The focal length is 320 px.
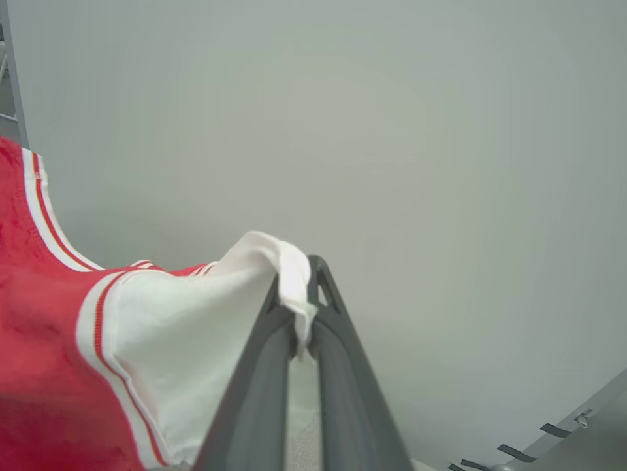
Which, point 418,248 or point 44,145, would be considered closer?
point 418,248

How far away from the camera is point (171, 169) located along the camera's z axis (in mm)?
559

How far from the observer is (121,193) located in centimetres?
62.9

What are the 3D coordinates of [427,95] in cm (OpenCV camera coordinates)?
(13.6, -16.7, 39.0)

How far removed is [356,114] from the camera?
0.424 m

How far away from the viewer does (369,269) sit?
1.693 feet

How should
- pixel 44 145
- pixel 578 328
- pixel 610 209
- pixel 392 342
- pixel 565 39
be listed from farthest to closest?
pixel 44 145 → pixel 392 342 → pixel 578 328 → pixel 610 209 → pixel 565 39

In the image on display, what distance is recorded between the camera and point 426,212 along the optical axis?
1.475 feet

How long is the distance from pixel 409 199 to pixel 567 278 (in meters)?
0.225

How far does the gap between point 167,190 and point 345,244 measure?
347 mm

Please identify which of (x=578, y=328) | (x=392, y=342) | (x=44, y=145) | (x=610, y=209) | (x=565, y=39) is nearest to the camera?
(x=565, y=39)

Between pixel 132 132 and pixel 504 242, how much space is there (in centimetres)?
61.8

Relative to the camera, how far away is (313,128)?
448 mm

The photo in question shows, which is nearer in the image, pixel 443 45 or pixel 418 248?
pixel 443 45

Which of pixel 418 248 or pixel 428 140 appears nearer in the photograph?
pixel 428 140

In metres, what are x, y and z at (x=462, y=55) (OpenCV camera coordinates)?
(0.166, -0.201, 0.363)

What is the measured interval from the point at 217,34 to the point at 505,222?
1.511ft

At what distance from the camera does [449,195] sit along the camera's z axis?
432 millimetres

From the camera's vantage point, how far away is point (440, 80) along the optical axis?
0.379 metres

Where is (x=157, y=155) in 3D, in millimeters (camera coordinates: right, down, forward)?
(-279, -143, 555)

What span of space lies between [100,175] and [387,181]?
57.3 centimetres

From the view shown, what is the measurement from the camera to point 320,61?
1.341ft

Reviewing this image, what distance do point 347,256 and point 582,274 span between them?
12.05 inches
